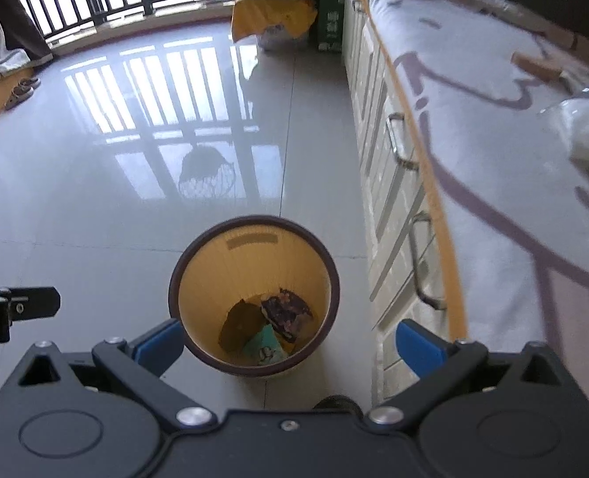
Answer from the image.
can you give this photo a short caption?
a gripper hovers over an open bin on a glossy tiled floor beside a row of cabinets.
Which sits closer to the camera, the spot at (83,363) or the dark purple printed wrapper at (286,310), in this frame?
The spot at (83,363)
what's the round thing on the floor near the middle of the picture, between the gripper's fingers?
a trash bin
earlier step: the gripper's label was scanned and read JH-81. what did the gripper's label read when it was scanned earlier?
the gripper's label read JH-81.
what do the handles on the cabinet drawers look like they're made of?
shiny metal
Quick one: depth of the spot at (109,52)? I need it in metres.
1.52 m
